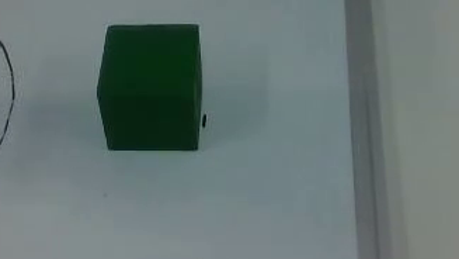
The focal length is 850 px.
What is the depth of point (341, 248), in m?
0.42
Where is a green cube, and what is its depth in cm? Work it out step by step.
Pixel: (152, 87)
Edge pixels: (149, 24), (149, 149)
Apparent span = 149 − 24 = 125 px
Actual span ≈ 6.6 cm
Distance = focal length × actual span / apparent span = 850 × 6.6 / 125 = 44.9 cm
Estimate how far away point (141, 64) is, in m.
0.43
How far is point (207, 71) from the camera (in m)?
0.50
